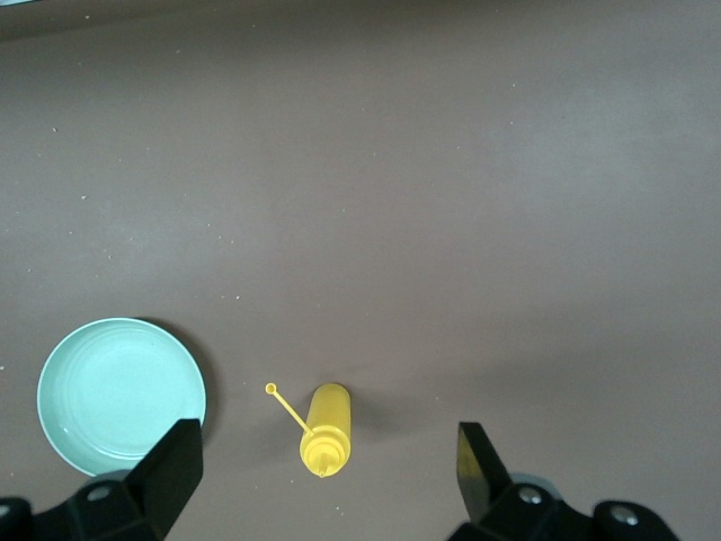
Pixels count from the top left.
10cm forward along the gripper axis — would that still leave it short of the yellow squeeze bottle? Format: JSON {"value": true}
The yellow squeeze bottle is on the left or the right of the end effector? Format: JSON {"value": "left"}
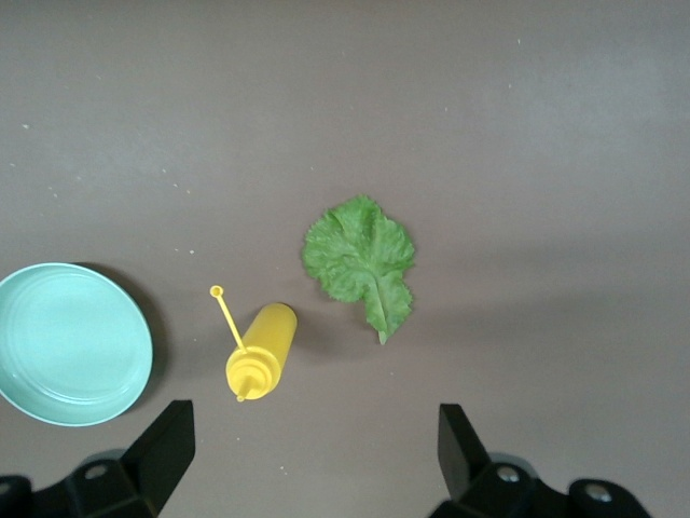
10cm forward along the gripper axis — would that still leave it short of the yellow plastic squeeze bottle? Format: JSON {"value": true}
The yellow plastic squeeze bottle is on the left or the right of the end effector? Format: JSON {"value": "left"}
